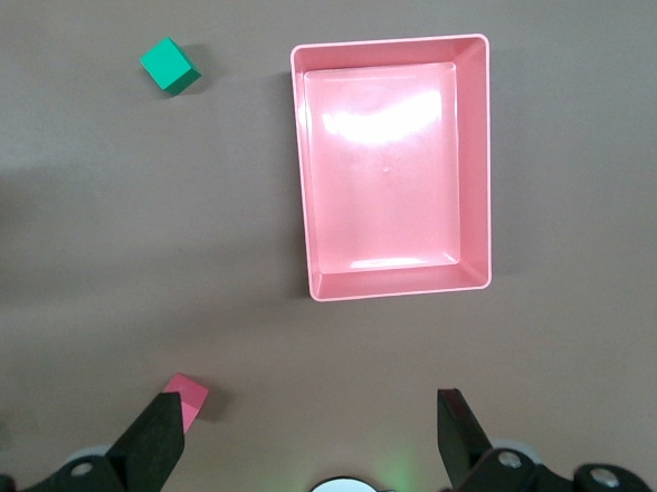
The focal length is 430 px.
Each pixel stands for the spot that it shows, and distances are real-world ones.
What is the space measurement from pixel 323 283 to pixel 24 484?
62.1 centimetres

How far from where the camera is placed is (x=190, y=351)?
2.274 ft

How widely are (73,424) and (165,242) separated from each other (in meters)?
0.351

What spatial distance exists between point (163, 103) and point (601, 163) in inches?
25.63

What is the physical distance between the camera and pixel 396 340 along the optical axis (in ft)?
2.266

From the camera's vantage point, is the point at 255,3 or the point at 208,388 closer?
the point at 255,3

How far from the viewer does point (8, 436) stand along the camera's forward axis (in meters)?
0.721

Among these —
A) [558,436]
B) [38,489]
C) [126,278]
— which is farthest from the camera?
[558,436]

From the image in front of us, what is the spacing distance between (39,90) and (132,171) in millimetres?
165

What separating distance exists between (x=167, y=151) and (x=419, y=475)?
2.203 ft

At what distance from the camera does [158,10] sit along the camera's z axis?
0.590m

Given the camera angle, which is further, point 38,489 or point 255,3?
point 255,3

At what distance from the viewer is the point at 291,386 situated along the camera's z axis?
706 millimetres

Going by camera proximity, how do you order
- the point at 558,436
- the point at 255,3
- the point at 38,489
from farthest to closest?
the point at 558,436, the point at 255,3, the point at 38,489

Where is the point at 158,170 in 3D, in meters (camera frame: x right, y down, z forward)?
(-0.249, -0.111, 0.635)

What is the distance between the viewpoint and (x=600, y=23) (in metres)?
0.593

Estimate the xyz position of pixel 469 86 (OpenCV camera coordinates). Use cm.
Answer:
(18.9, -21.4, 56.9)

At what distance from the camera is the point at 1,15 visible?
591 mm

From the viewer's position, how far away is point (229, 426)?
72.0 cm

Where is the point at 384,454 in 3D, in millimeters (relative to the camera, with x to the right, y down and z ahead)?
(96, 354, 733)

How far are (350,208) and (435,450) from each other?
0.439 metres

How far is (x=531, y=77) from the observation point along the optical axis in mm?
609
